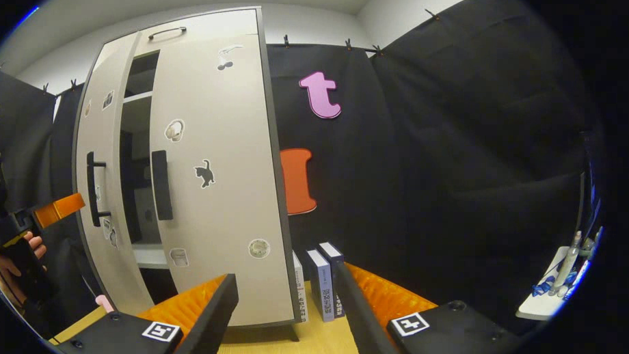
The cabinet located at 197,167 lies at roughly 0.37m from the camera.
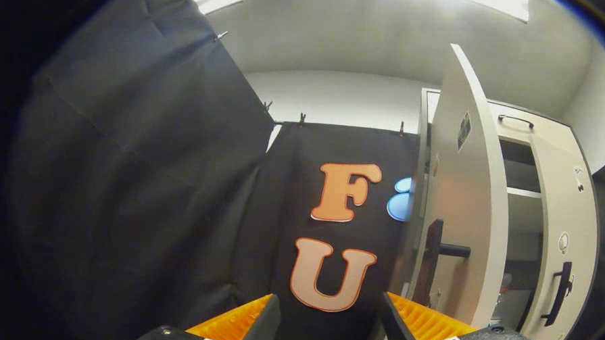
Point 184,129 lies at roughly 0.56m from the camera.
